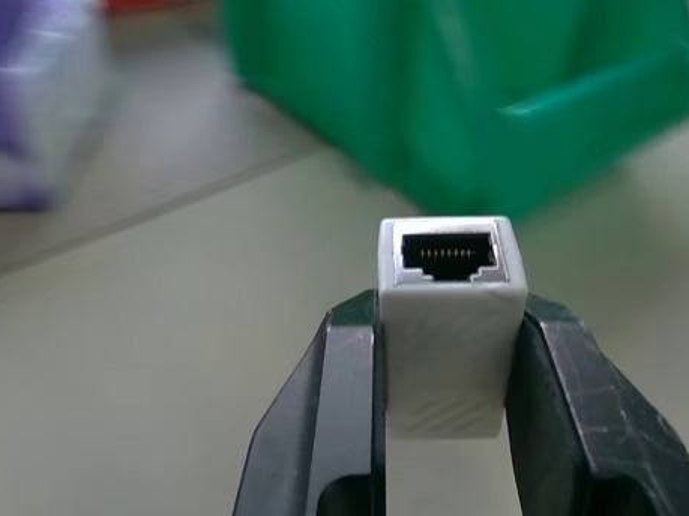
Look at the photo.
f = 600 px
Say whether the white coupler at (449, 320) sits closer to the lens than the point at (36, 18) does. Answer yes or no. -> Yes.
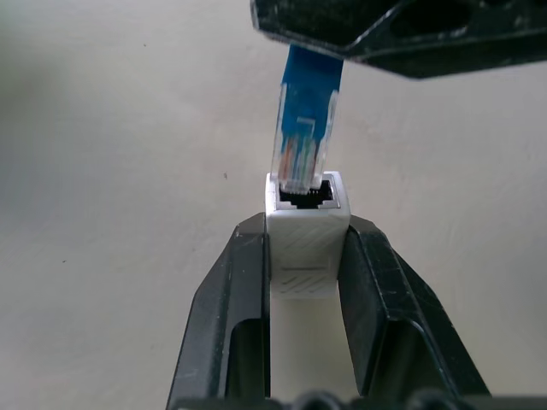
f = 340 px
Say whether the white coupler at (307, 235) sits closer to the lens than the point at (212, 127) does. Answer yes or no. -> Yes.
